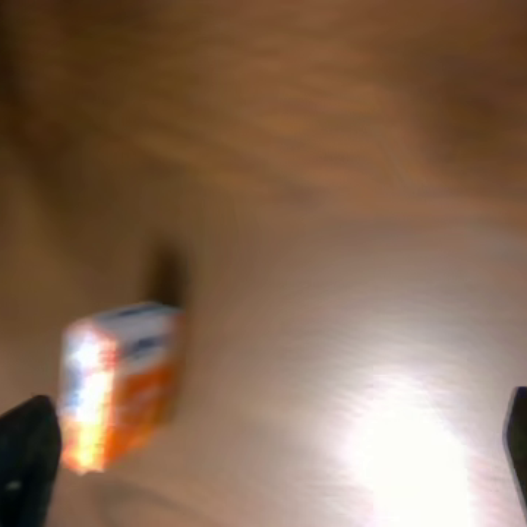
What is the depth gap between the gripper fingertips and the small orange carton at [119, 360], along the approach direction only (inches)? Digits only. 4.2
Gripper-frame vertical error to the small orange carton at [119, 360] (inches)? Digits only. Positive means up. -2.4
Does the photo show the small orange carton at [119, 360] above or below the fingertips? above
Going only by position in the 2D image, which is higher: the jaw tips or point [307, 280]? point [307, 280]
